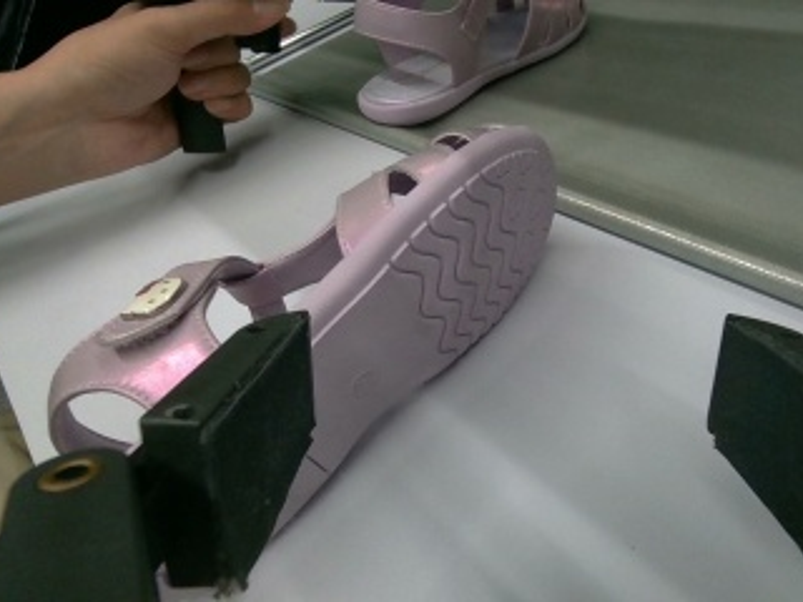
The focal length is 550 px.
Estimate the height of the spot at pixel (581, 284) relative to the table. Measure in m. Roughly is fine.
Its height is 0.00 m.
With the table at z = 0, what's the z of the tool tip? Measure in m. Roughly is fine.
The drop is 0.06 m.
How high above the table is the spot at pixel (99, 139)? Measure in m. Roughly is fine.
It's 0.05 m up.
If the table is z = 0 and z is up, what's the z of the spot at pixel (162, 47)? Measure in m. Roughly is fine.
Its height is 0.08 m.
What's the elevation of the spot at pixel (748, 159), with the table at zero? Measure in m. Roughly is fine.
It's 0.00 m up.
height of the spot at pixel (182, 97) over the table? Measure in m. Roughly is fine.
It's 0.05 m up.
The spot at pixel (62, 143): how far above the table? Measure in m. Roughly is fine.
Its height is 0.05 m.
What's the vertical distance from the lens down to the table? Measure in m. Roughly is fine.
The camera is at 0.15 m.
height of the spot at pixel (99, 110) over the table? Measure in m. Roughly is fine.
It's 0.06 m up.
